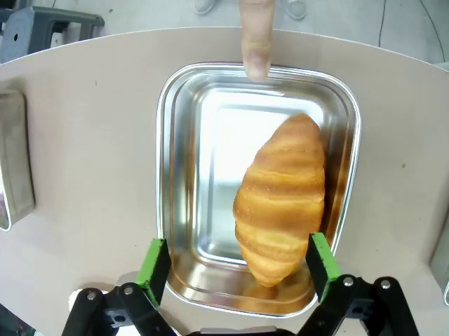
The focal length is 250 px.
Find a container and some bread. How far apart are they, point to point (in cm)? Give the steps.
Container: at (165, 174), depth ≈ 17.2 cm
Bread: at (282, 199), depth ≈ 17.0 cm
Difference across the image ≈ 8.3 cm
Depth difference = 17.2 − 17.0 = 0.2 cm
Straight-line distance = √(difference across the image² + depth difference²) = √(8.3² + 0.2²) = 8.3 cm
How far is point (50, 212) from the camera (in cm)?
27.5
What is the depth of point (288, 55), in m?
0.182
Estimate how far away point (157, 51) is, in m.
0.198
